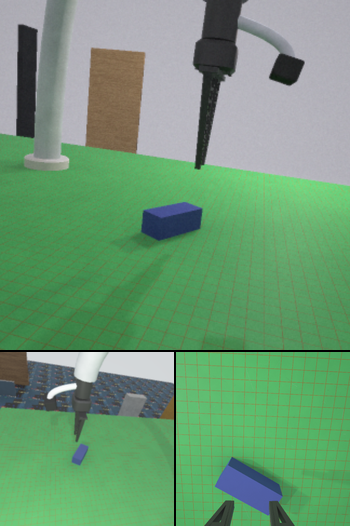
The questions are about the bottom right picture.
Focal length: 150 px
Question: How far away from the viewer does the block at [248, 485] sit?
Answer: Roughly 188 mm.

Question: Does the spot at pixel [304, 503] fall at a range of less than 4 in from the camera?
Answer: no

